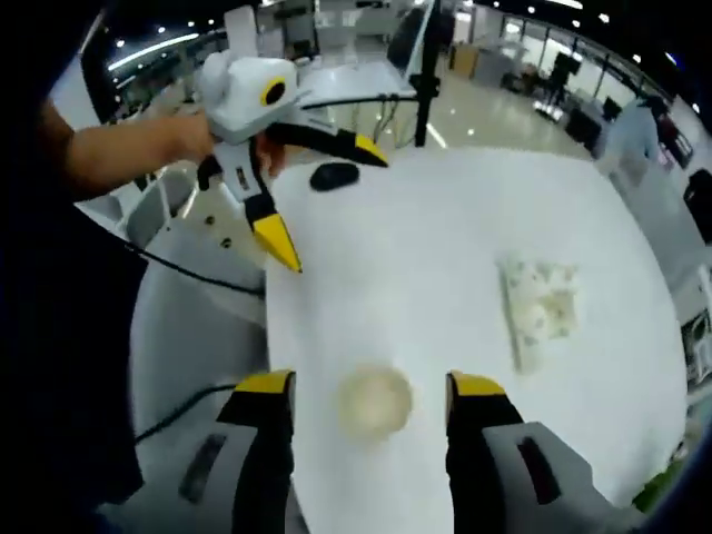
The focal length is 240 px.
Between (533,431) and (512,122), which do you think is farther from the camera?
(512,122)

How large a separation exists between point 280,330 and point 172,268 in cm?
17.0

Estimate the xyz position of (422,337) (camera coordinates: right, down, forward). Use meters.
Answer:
(0.072, 0.089, 0.298)

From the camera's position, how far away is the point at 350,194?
43.2 centimetres

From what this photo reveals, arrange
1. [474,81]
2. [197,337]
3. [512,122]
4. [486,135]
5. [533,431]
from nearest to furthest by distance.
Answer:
1. [533,431]
2. [197,337]
3. [486,135]
4. [512,122]
5. [474,81]

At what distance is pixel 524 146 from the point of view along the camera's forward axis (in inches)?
79.99

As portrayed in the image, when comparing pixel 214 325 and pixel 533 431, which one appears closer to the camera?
pixel 533 431

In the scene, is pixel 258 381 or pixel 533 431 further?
pixel 258 381

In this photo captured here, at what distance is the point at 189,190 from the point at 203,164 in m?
1.186

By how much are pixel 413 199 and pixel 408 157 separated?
0.477ft

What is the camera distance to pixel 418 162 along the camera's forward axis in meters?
0.480

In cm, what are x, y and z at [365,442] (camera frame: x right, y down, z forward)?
(-0.3, 20.8, 23.1)

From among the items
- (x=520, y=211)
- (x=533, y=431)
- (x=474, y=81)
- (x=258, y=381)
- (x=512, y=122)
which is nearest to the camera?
(x=533, y=431)

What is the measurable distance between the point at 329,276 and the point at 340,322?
0.239ft

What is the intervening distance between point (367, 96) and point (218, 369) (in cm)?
52.1

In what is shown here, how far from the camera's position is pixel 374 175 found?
45.9 centimetres

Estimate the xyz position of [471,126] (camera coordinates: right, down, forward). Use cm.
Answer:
(119.1, -166.7, 216.6)

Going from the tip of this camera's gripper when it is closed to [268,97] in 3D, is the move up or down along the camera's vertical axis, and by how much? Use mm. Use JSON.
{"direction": "up", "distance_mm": 176}

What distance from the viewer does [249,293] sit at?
32.4cm

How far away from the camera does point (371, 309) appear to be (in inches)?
12.54

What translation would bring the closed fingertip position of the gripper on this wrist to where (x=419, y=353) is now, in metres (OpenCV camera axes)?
(0.056, 0.051, 0.159)

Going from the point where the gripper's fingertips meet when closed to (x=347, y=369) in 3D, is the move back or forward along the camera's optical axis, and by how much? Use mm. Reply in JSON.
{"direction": "forward", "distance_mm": 151}

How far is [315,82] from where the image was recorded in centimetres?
45.3

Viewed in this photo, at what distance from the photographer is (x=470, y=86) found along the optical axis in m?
3.111

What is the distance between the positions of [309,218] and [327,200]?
52 mm

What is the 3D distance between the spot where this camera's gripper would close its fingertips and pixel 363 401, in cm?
7.8

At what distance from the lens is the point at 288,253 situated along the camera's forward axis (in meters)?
0.163
